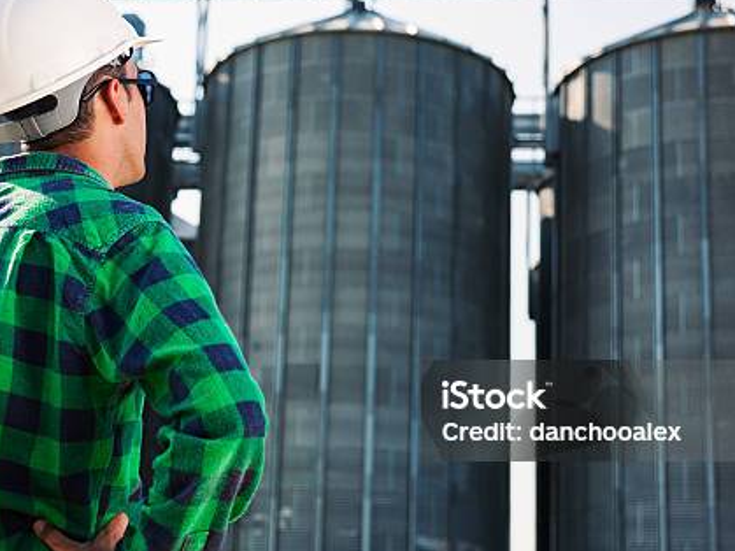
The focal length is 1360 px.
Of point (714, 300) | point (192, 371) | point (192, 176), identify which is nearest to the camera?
point (192, 371)

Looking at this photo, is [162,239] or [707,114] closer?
[162,239]

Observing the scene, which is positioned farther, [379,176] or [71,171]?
[379,176]

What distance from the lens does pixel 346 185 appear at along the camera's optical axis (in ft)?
96.4

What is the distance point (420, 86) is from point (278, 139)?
3.37m

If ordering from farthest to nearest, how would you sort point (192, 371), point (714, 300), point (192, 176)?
point (192, 176) → point (714, 300) → point (192, 371)

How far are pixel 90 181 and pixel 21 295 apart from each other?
9.9 inches

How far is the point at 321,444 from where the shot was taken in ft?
90.1

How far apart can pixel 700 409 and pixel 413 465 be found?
225 inches

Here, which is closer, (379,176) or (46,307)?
(46,307)

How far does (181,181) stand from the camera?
34.1 meters

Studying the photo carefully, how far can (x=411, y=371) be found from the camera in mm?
27959

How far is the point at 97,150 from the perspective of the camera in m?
2.09

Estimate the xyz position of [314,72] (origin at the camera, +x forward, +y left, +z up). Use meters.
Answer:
(30.28, 1.17, 4.51)

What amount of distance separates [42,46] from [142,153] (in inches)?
9.4

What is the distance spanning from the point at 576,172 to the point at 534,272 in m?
4.27

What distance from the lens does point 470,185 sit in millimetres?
30395

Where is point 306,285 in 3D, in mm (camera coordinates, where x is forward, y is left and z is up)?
(28723, 1299, -204)

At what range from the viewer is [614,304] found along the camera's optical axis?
1136 inches

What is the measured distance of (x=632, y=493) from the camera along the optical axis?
27.0 m

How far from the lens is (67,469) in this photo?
1766mm

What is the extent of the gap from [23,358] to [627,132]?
29.0m

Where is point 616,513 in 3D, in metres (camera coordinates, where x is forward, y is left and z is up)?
(27.18, -4.96, -4.73)
